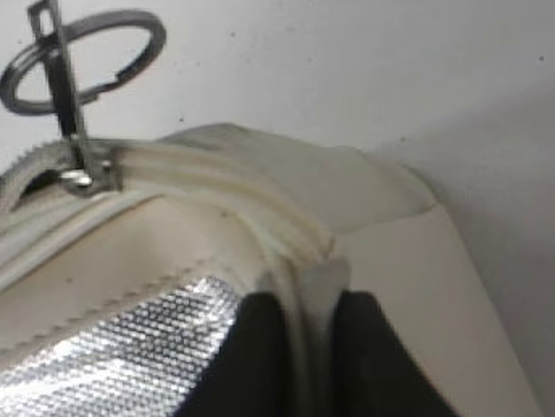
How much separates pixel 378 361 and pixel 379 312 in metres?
0.016

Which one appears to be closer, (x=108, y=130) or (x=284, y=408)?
(x=284, y=408)

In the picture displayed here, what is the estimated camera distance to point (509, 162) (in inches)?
8.71

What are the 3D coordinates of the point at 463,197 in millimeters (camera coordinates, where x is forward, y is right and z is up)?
(227, 54, 3)

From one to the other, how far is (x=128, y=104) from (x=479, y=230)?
12.6 centimetres

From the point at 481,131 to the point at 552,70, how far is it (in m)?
0.025

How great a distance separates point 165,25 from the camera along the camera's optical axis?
266 millimetres

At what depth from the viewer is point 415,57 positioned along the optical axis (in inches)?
9.08

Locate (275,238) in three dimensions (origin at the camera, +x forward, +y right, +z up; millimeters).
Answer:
(118, 0, -4)

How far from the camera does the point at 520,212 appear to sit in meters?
0.221

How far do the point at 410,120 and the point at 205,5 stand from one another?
0.079 meters

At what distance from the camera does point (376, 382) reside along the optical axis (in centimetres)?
9.1

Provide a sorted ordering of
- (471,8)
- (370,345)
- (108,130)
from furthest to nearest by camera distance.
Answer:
(108,130) → (471,8) → (370,345)

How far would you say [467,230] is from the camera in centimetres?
22.8

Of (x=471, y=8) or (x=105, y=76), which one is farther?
(x=105, y=76)

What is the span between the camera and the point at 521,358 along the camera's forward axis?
22.5cm

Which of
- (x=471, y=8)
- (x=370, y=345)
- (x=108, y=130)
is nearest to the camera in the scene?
(x=370, y=345)

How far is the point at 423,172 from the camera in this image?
232mm

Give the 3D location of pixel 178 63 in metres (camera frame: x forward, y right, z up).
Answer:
(0.264, -0.033, 0.048)

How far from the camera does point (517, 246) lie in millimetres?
222

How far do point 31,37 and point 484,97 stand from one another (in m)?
0.165
